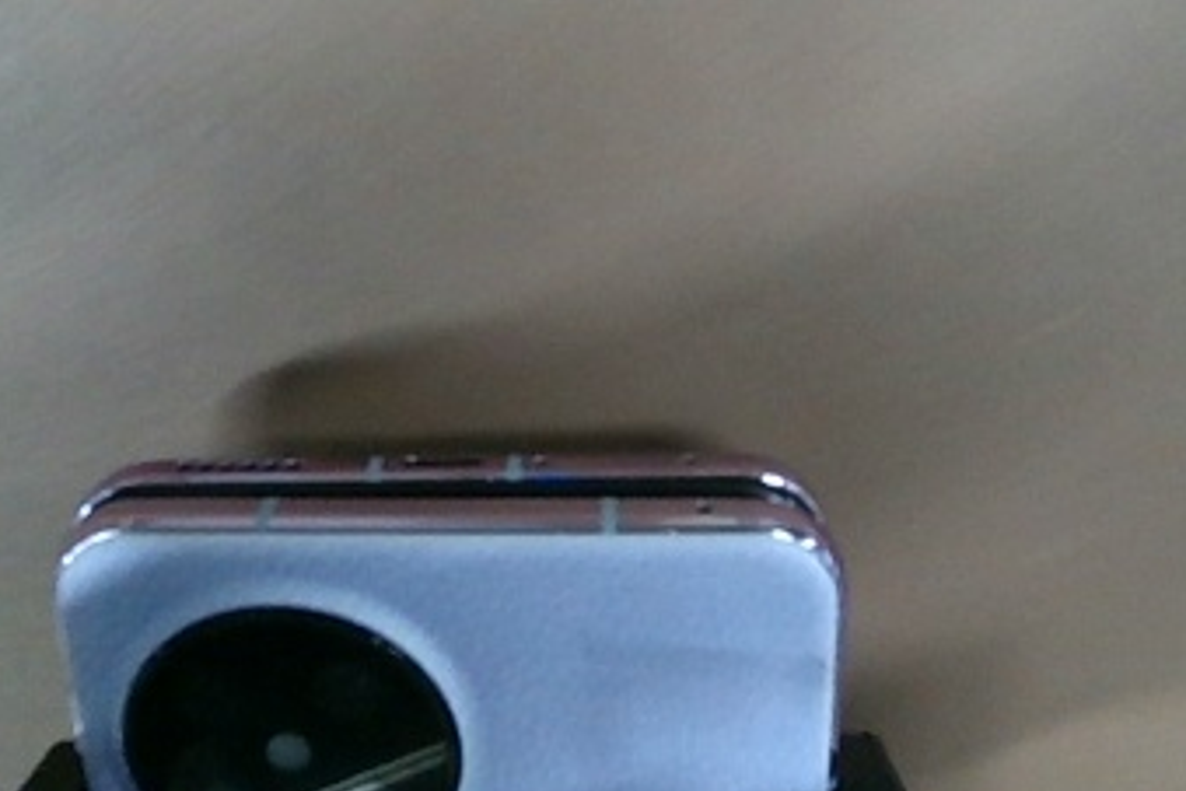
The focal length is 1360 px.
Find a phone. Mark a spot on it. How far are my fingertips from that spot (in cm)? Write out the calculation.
Where the fingertips would meet: pixel (468, 775), depth ≈ 16.4 cm
Phone: pixel (453, 785), depth ≈ 13.0 cm
Forward = object depth − fingertip depth = 13.0 − 16.4 = -3.4 cm
Right of the fingertips ≈ 0.1 cm
Down from the fingertips ≈ -1.1 cm
Distance = √(forward² + right² + down²) = √((-3.4)² + 0.1² + (-1.1)²) = 3.6 cm
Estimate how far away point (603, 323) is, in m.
0.15
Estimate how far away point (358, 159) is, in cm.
14.2
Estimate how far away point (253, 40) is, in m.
0.14
